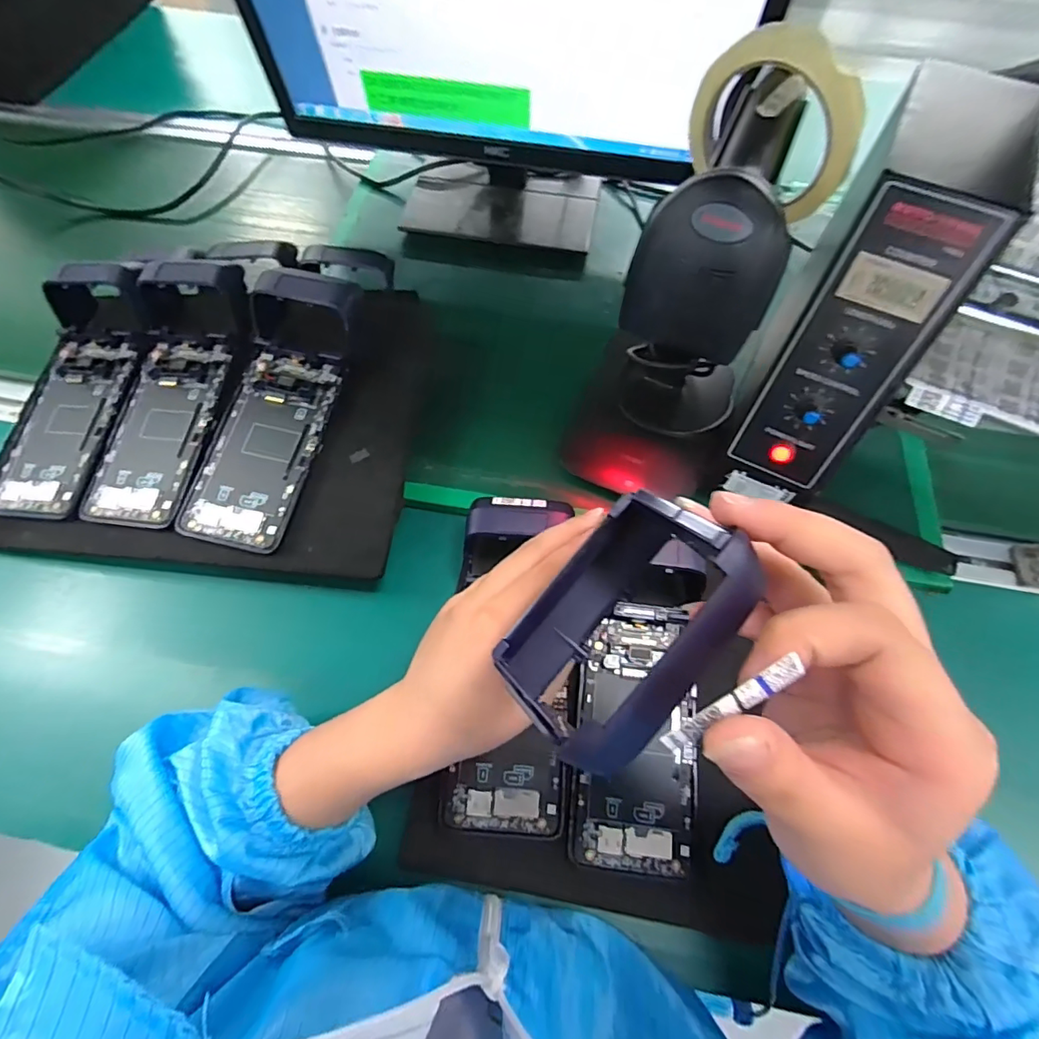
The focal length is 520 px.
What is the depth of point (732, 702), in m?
0.12
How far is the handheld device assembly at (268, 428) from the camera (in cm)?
39.6
